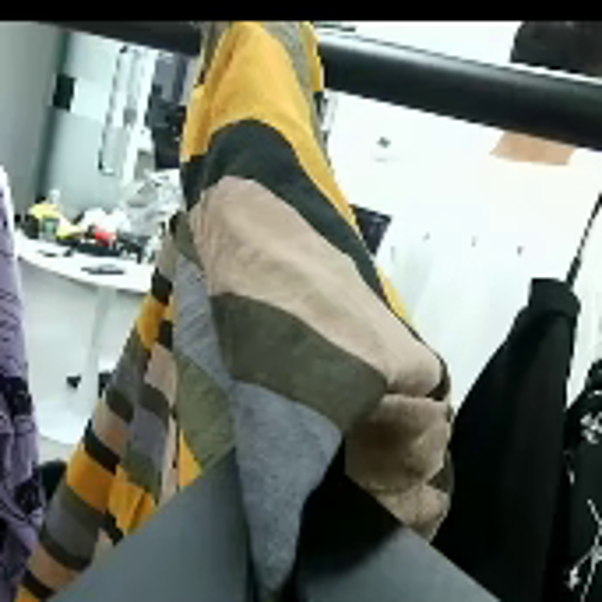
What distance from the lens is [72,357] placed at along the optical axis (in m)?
4.057

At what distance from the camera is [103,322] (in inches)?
161.76

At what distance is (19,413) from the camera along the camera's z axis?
3.324ft

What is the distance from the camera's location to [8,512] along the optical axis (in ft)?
3.401

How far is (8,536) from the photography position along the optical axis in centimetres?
106.1
